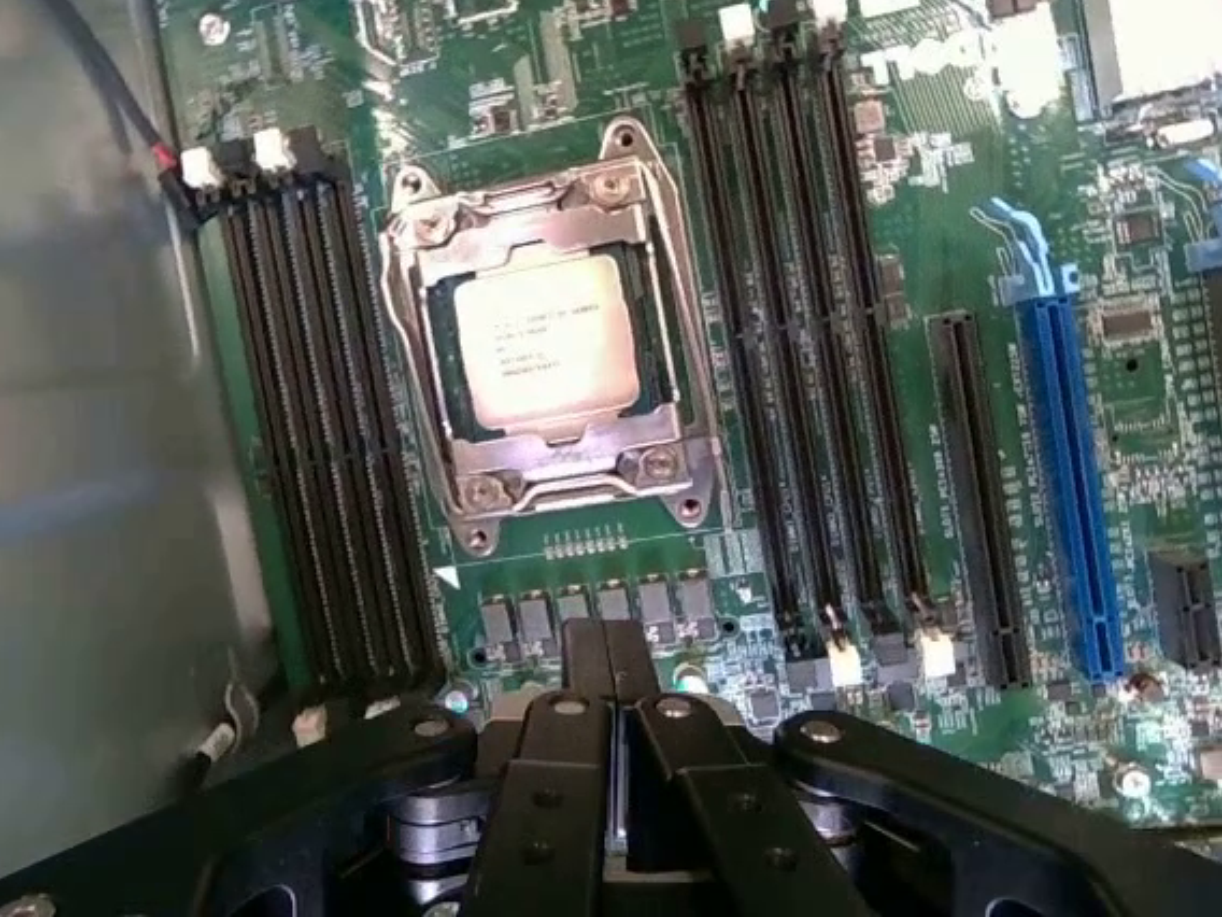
Compared to the cpu, which way vertically is the metal-framed socket in the image, down or up?
Answer: Down.
Hey, can you tell me if the cpu is narrower than 0.7in?
Answer: No.
